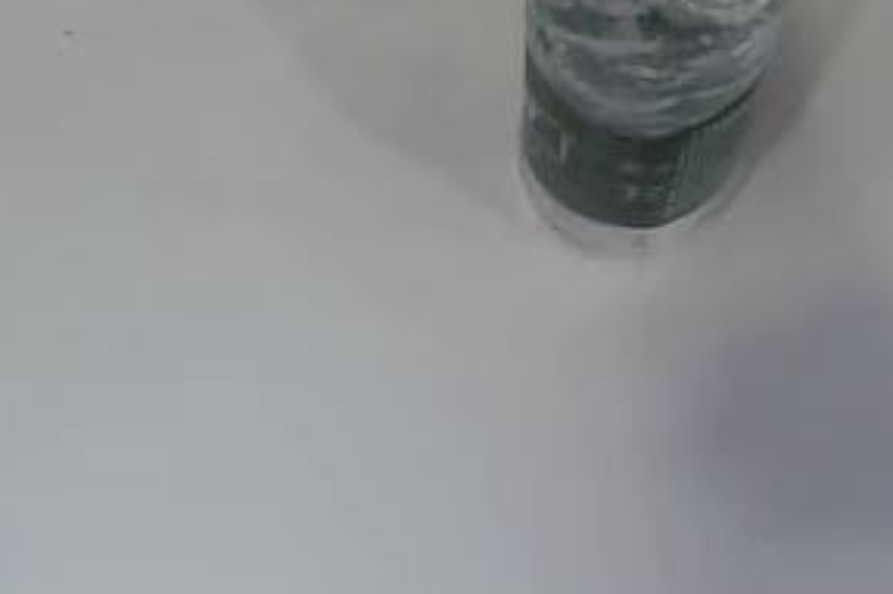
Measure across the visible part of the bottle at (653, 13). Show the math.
Actual size ≈ 5.6 cm
Edge pixels: (529, 9), (781, 19)
Apparent size = √((781 − 529)² + (19 − 9)²) = 252 px
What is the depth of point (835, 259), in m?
0.43
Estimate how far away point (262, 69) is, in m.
0.47
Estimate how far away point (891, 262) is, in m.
0.43
